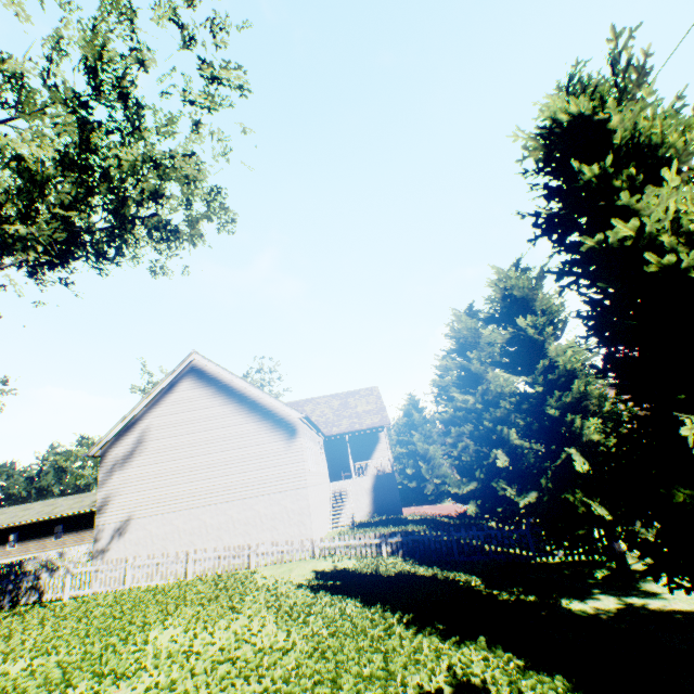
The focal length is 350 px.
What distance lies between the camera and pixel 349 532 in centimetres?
1836

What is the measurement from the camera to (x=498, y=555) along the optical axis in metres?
12.5

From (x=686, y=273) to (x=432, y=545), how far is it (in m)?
11.7

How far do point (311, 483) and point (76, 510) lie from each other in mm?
35454

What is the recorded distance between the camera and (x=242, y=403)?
59.5 ft

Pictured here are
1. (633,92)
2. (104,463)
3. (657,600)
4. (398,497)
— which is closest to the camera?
(633,92)

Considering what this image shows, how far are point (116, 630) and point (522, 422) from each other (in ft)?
41.0

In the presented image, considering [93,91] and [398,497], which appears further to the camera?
[398,497]

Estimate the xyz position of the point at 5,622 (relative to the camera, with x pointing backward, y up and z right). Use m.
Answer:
(-11.83, -9.41, -11.62)

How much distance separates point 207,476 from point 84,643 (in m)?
8.71

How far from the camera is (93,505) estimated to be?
38.1m

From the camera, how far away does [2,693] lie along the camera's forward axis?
20.8ft

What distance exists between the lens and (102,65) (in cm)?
1152

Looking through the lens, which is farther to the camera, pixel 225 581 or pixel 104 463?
pixel 104 463

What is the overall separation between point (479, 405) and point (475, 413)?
1.24m

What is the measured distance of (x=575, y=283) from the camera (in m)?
7.54

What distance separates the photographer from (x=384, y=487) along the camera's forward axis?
84.1 ft

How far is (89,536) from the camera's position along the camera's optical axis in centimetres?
3750

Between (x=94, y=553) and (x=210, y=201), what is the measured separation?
64.8 feet

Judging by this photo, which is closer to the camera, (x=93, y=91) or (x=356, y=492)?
(x=93, y=91)

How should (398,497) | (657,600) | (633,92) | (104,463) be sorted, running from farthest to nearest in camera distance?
1. (398,497)
2. (104,463)
3. (657,600)
4. (633,92)

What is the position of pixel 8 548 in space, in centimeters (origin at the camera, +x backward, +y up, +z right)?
(-3753, -2176, -3665)

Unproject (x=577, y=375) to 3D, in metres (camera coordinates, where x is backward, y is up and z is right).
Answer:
(-10.87, -0.90, 7.22)
